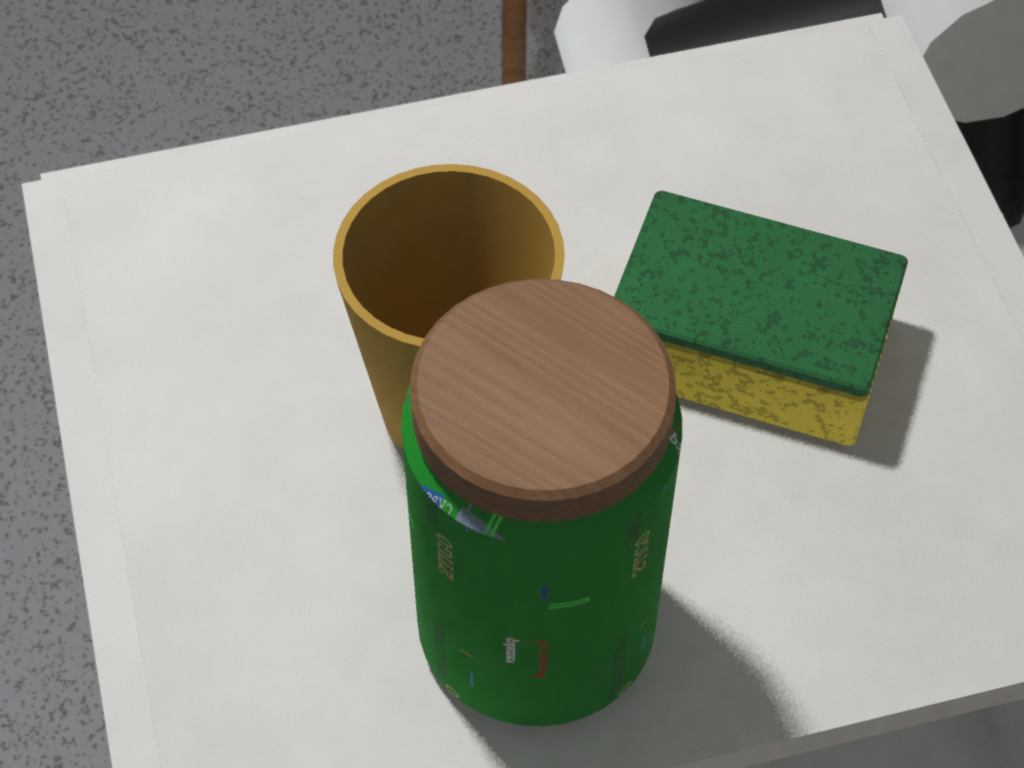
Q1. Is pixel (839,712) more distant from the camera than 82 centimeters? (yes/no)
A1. no

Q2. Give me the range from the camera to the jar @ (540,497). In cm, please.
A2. 50.5 centimeters

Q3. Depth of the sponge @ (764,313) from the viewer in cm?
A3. 66.4 centimeters

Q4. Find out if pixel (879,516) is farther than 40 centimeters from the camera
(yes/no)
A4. yes

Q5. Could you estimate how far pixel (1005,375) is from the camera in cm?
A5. 69.6 centimeters

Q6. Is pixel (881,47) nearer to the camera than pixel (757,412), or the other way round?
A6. pixel (757,412)

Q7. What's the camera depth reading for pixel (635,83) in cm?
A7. 77.2 centimeters

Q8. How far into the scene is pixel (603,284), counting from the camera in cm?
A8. 71.8 centimeters

